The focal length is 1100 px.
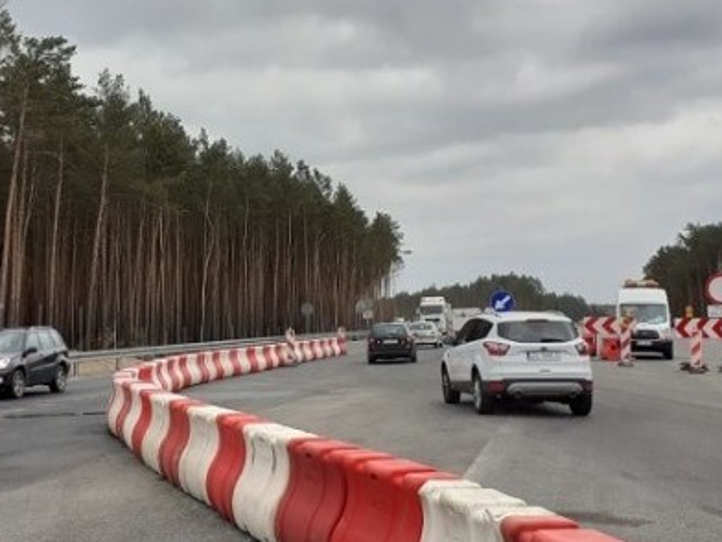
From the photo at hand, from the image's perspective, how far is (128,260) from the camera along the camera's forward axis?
7610 centimetres

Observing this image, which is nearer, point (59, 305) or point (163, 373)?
point (163, 373)

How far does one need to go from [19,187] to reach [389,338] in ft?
73.7

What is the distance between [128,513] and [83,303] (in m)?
69.2

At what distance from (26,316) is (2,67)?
21.1 meters

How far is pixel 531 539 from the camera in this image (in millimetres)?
4855

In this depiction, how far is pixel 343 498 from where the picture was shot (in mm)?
7223

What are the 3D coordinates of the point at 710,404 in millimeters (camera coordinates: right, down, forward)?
(6589, 2511, 22450)

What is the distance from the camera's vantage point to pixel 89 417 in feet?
65.3

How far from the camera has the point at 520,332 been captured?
1969 centimetres

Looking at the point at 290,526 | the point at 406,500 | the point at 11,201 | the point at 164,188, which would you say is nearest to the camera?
the point at 406,500

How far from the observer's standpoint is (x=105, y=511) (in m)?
9.88

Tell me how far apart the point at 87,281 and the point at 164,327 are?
21.0 ft

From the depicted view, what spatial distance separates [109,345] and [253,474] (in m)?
61.2

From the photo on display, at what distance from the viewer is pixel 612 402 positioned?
2277 cm

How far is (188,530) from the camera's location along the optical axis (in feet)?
29.8

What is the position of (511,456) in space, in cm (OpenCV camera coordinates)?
(175, 220, 1372)

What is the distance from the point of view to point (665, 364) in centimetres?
4137

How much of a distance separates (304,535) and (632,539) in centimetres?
267

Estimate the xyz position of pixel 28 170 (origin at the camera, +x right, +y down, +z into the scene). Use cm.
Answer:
(-1747, -523, 5578)

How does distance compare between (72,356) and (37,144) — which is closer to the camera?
(72,356)

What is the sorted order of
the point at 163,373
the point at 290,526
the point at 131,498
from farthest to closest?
1. the point at 163,373
2. the point at 131,498
3. the point at 290,526

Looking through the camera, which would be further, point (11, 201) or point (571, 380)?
point (11, 201)
